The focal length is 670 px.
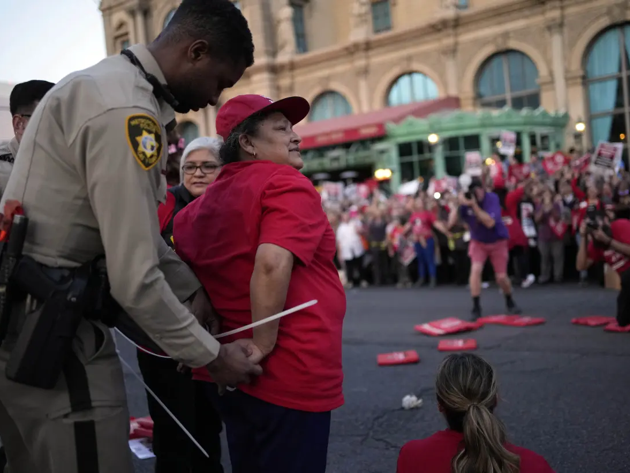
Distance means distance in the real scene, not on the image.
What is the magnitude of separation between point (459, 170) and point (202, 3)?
23228mm

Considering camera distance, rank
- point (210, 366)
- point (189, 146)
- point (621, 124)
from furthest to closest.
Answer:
point (621, 124)
point (189, 146)
point (210, 366)

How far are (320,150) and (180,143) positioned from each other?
982 inches

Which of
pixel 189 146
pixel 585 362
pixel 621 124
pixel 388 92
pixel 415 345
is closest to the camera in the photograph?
pixel 189 146

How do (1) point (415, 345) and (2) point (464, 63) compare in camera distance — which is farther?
(2) point (464, 63)

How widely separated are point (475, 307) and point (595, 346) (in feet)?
7.52

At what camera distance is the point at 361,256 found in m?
16.0

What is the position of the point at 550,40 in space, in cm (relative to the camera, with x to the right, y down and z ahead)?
(883, -737, 2500)

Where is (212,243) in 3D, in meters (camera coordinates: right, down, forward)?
(-0.37, 0.02, 2.43)

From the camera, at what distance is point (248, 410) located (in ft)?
7.77

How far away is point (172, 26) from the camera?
7.31ft

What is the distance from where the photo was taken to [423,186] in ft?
73.6

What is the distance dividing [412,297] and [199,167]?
355 inches

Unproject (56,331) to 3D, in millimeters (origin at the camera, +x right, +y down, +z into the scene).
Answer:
(-744, 273, 1948)

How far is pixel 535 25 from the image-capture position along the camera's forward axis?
25.4 metres

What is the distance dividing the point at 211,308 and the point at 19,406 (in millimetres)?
714

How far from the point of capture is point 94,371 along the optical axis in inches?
81.1

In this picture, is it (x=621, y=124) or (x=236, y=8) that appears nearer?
(x=236, y=8)

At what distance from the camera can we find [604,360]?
610 centimetres

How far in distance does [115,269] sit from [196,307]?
54cm

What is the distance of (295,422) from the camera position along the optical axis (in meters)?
2.28

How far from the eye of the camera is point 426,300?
1168 centimetres

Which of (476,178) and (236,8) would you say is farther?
(476,178)
